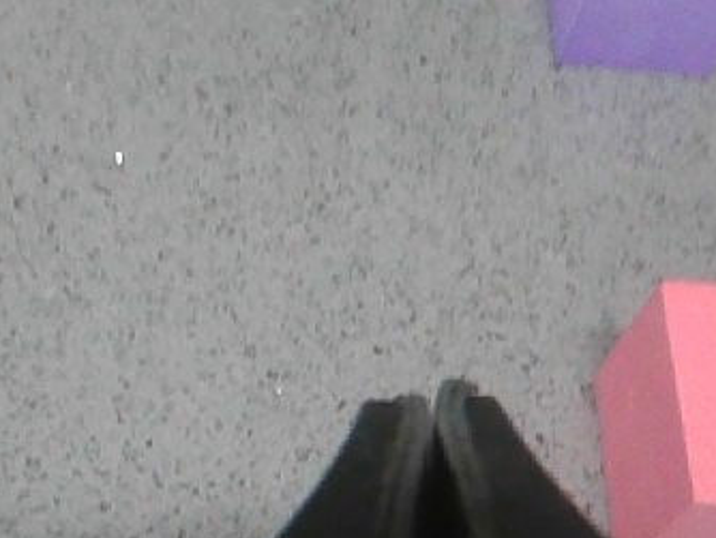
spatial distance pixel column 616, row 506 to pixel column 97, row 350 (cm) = 15.1
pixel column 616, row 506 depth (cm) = 28.7
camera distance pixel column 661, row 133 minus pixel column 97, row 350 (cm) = 6.4
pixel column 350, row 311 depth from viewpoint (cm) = 31.8
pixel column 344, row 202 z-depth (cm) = 33.9
